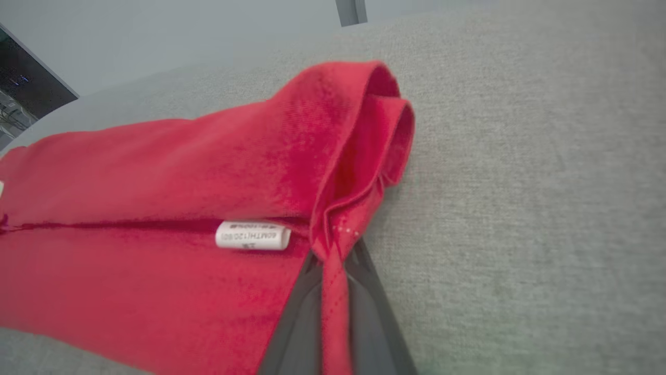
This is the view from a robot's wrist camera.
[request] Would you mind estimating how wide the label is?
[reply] 0.011 m
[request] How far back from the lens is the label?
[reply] 0.096 m
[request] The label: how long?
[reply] 0.029 m
